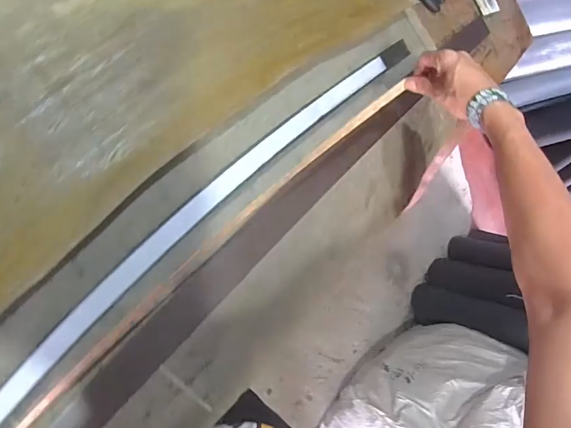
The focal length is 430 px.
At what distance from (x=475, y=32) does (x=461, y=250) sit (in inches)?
51.22

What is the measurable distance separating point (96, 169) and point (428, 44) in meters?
0.59

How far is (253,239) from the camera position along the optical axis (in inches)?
19.91

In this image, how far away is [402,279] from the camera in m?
1.83

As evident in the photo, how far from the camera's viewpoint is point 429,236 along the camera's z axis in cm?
197.2

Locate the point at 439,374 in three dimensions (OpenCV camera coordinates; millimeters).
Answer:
(551, 536, 1336)

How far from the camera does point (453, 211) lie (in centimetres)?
208.5

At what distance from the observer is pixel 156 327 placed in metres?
0.44

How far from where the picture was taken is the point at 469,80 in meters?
0.44

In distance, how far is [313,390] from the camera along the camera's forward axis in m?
1.53

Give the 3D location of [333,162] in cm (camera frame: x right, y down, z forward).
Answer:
(6.5, -7.0, 57.0)

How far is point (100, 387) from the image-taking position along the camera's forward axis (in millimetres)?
397

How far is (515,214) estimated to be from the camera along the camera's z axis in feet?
1.21

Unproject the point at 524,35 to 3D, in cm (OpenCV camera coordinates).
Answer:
(66.4, -53.5, 98.0)
